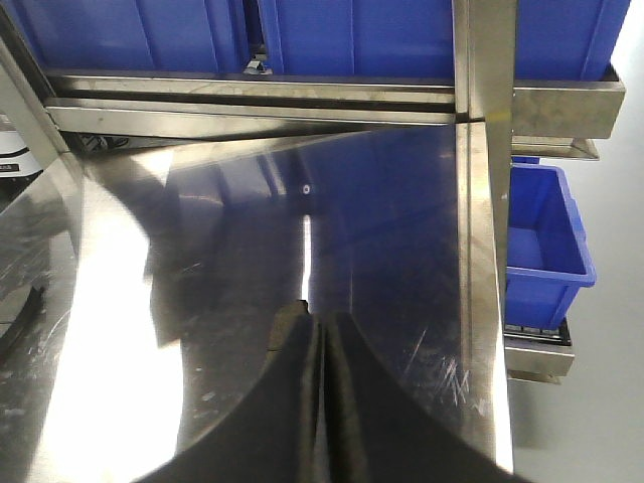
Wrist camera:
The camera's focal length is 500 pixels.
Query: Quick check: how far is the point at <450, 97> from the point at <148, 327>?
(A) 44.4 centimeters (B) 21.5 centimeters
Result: A
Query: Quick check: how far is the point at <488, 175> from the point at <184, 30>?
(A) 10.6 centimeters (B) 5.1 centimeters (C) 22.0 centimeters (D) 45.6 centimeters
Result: D
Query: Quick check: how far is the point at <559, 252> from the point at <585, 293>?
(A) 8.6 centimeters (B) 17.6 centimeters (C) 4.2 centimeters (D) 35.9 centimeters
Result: D
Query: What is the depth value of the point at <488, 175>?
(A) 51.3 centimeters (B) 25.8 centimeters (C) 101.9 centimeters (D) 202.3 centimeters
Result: A
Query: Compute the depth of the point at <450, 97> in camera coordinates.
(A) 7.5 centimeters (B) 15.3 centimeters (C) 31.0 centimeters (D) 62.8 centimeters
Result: D
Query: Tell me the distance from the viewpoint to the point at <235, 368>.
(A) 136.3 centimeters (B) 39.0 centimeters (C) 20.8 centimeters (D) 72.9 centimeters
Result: B
